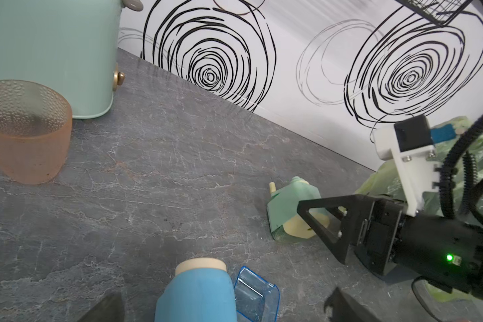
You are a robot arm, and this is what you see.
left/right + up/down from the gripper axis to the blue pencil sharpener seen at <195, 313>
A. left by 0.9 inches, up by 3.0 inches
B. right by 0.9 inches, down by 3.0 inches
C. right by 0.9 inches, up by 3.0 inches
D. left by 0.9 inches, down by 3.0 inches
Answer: D
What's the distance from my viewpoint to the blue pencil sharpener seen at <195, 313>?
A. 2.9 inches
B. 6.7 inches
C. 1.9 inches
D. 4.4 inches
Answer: B
